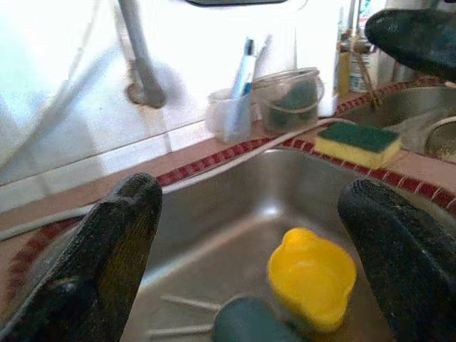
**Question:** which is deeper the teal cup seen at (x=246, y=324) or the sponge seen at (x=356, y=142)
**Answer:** The sponge is the more distant one.

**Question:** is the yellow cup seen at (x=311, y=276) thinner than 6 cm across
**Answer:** No.

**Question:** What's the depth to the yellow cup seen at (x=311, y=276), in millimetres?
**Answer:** Depth: 362 mm.

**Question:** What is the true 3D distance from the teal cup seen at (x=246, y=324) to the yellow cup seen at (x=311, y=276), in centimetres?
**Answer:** About 10.9 cm apart.

